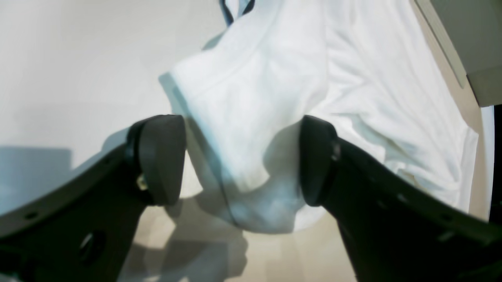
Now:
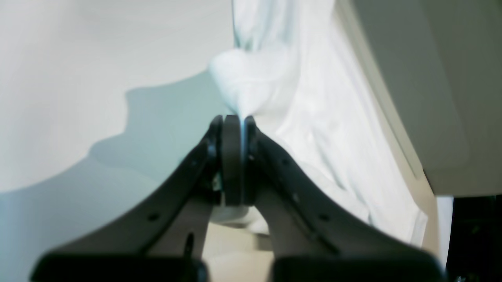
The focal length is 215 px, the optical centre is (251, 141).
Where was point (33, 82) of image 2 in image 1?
out of view
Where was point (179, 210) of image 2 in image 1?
on the gripper
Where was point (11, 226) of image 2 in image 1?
out of view
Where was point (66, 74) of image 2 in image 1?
out of view
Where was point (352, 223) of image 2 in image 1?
on the gripper
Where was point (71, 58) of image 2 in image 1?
out of view
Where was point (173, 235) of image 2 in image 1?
on the gripper
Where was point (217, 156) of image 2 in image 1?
on the gripper
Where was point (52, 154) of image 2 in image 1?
out of view
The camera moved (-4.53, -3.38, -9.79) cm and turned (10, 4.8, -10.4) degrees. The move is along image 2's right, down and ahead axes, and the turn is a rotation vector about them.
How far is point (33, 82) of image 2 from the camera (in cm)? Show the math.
Same point in image 1: out of view, so can't triangulate
Depth ≈ 13.6 cm
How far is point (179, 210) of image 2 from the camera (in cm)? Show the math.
Same point in image 1: it moves with the camera, so can't triangulate
Depth ≈ 6.2 cm
